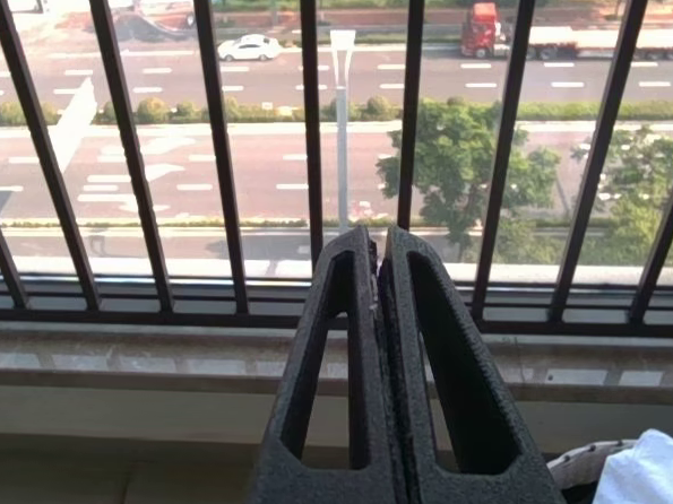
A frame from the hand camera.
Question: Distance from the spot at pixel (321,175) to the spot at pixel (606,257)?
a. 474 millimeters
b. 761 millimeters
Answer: a.

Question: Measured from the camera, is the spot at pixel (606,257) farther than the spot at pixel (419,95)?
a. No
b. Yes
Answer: b.

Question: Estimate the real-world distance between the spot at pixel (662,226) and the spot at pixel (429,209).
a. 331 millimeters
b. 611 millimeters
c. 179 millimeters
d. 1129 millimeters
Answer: a.

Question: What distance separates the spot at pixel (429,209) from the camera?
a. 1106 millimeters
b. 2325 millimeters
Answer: a.

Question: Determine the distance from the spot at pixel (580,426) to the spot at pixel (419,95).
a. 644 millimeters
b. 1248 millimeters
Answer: a.

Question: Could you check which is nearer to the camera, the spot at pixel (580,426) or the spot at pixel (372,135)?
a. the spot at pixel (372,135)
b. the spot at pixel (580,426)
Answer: a.

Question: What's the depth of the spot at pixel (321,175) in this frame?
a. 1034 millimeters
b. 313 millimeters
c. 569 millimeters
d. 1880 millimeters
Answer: a.

